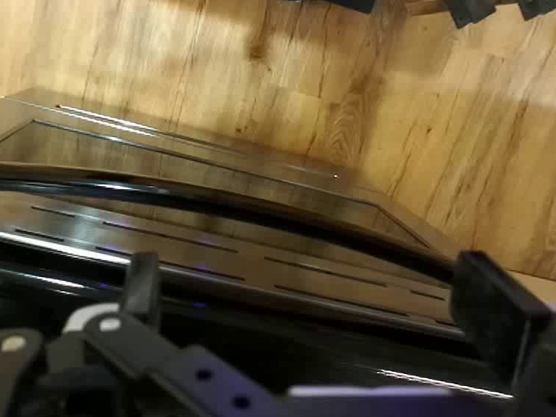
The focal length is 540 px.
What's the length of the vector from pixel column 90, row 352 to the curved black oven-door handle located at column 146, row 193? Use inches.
13 in
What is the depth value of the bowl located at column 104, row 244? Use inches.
not in the image
